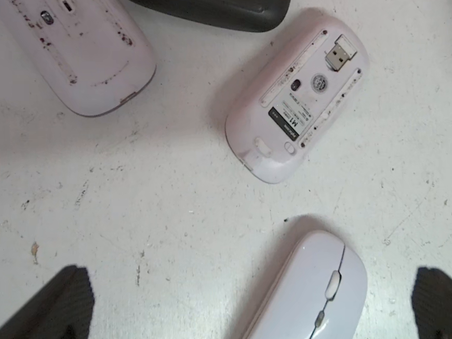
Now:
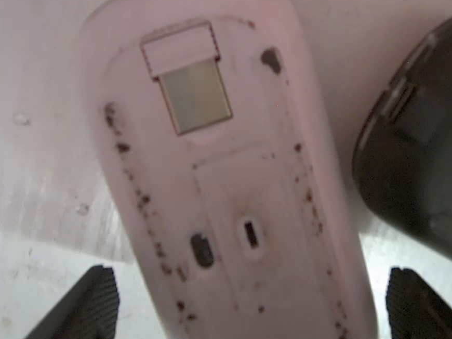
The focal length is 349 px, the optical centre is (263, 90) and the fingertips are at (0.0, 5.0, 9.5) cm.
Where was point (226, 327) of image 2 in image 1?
[67, 44]
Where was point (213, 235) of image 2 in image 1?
[49, 7]
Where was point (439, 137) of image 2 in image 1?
out of view
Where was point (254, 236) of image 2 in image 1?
[68, 6]
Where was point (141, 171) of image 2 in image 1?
out of view
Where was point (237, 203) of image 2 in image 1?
out of view
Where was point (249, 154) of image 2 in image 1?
out of view
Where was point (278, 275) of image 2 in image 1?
[84, 18]
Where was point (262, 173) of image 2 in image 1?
out of view
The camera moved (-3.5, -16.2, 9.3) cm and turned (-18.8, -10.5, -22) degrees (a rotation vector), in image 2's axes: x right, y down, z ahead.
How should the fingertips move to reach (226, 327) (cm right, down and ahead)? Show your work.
Match in image 1: (67, 44)
Lens distortion: small
Corrected for the turn = (67, 44) rotated by (18.8, 10.5, 22) degrees = (178, -136)
Disparity in y = -136 - 327 = -463 px
Pixels from centre = -136 - 90 = -226 px
Depth = (focal length × move down - pixels from centre × move ahead) / disparity = (349 × (-16.2) - (-226) × 9.3) / (-463) = (-5653.8 - (-2101.8)) / (-463) = -3552 / (-463) = 7.7 cm
Right of the camera ≈ -0.8 cm
Down from the camera ≈ 4.9 cm
From the fingertips = (right, down, depth) - fingertips = (-0.8, 4.9, 7.7) - (0.0, 5.0, 9.5) = (-0.8, -0.1, -1.8) cm
Between the fingers? yes
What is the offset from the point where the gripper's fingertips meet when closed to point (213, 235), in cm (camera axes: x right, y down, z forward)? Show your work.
Match in image 1: (49, 7)
Lens distortion: small
Corrected for the turn = (49, 7) rotated by (18.8, 10.5, 22) degrees = (171, -187)
Disparity in y = -187 - 235 = -422 px
Pixels from centre = -187 - 90 = -277 px
Depth = (focal length × move down - pixels from centre × move ahead) / disparity = (349 × (-16.2) - (-277) × 9.3) / (-422) = (-5653.8 - (-2576.1)) / (-422) = -3077.7 / (-422) = 7.3 cm
Right of the camera ≈ -1.0 cm
Down from the camera ≈ 2.8 cm
From the fingertips = (right, down, depth) - fingertips = (-1.0, 2.8, 7.3) - (0.0, 5.0, 9.5) = (-1.0, -2.2, -2.2) cm
Between the fingers? no
